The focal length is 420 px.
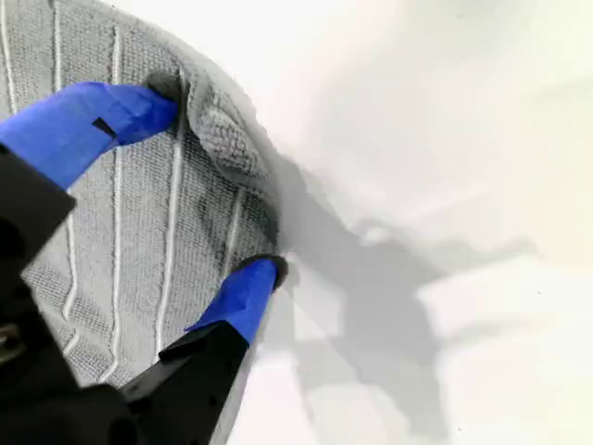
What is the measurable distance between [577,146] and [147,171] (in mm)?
127

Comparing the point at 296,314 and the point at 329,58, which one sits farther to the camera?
the point at 296,314

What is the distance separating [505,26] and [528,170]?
3.5 cm

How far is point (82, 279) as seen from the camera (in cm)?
18.8

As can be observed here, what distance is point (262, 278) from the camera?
13.0 centimetres

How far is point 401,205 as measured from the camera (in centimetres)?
12.2

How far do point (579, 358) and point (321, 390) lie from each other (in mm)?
92

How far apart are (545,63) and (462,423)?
12.4 cm

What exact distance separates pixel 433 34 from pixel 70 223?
0.495 ft

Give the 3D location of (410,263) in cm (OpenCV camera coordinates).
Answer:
(3.4, 1.3, 13.0)

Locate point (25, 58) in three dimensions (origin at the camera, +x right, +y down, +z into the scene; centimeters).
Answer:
(-9.0, -5.3, 13.7)

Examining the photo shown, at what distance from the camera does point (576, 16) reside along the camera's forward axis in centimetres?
8.7

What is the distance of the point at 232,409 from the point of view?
0.649 ft

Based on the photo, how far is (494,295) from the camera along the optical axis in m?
0.126

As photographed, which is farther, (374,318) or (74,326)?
(74,326)

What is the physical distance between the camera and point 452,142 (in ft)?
0.356

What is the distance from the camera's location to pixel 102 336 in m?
0.204

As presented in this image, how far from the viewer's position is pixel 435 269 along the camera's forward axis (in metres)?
0.127

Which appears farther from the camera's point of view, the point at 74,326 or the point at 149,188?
the point at 74,326

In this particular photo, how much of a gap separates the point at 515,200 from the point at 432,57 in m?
0.043

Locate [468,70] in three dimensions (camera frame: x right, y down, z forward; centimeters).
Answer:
(4.0, -3.6, 9.9)
